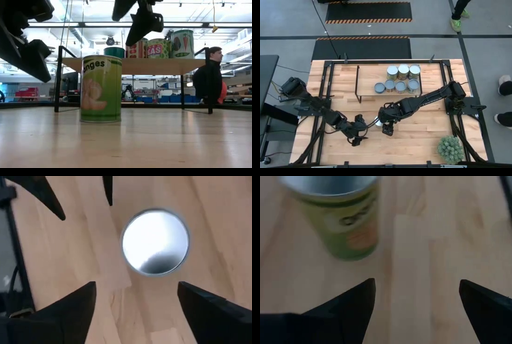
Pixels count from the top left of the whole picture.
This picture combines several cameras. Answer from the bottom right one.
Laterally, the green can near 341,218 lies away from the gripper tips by 5.7 centimeters left.
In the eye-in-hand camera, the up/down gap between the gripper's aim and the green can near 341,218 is 4.8 centimeters up.
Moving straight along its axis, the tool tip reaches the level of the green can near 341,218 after 1.4 centimeters.
